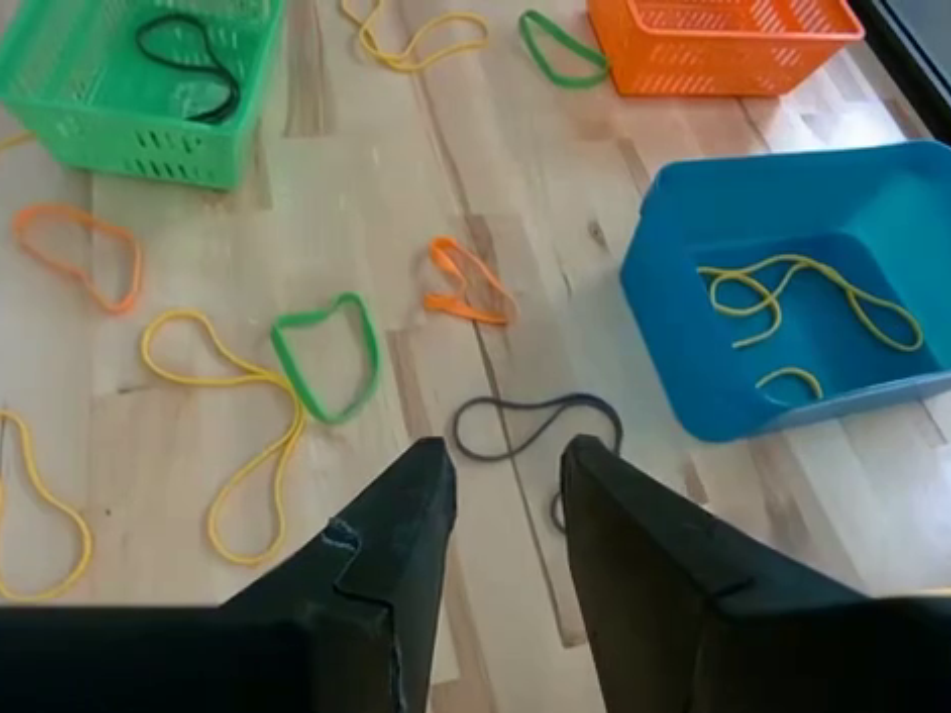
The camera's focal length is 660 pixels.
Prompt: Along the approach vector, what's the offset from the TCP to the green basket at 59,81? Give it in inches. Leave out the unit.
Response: 10.4

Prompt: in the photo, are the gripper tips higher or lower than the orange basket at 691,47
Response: Lower.

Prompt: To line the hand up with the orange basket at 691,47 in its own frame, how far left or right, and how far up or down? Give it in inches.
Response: right by 5.1; up by 3.6

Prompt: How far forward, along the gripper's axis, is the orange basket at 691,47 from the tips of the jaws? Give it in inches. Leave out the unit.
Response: 12.8

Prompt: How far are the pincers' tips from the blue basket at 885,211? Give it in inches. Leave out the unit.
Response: 14.6

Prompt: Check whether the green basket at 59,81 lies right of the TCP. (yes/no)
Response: No.

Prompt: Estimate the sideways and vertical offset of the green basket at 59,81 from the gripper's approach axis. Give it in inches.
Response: left by 8.3; up by 2.8

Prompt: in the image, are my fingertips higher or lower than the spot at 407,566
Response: Higher.

